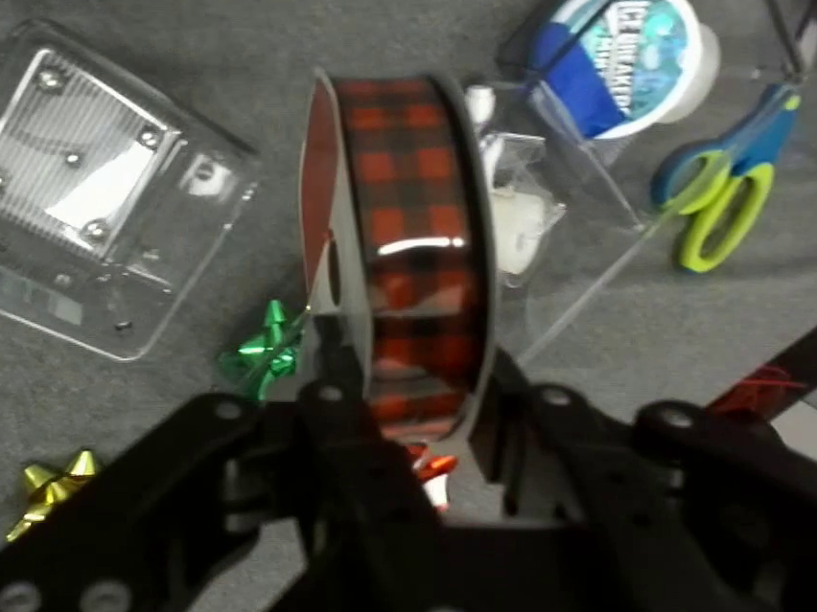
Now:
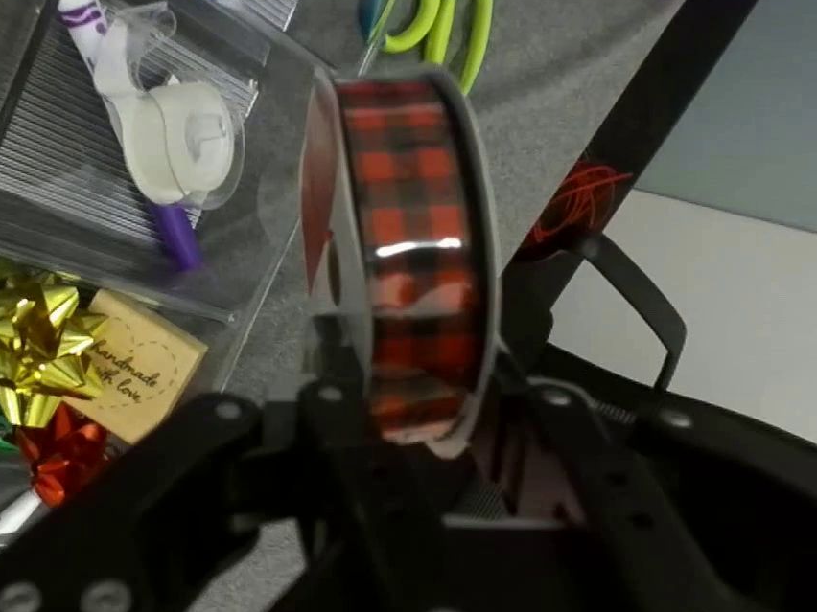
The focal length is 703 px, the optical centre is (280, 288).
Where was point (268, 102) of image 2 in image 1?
[568, 222]
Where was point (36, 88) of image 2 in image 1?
hidden
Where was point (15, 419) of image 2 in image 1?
hidden
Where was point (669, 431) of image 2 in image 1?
on the gripper
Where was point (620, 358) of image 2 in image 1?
hidden
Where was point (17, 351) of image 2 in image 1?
hidden
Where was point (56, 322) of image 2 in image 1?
hidden
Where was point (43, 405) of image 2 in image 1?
hidden
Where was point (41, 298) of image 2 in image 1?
hidden
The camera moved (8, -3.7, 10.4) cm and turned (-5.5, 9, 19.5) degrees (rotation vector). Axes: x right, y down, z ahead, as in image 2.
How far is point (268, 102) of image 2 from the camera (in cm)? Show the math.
In image 1: (568, 222)
Lens distortion: small
Without the rotation = (568, 222) rotated by (5.5, -9, -19.5) degrees = (404, 87)
Shift in x = 404 - 268 = 136 px
Pixels from centre = 404 - 280 = 124 px
Depth = (focal length · move right - pixels from centre · move ahead) / shift = (703 · 8 - 124 · 10.4) / 136 = (5624 - 1289.6) / 136 = 4334.4 / 136 = 31.9 cm
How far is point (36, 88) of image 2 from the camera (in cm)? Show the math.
In image 1: hidden, so can't triangulate
Estimated depth ≈ 26.7 cm
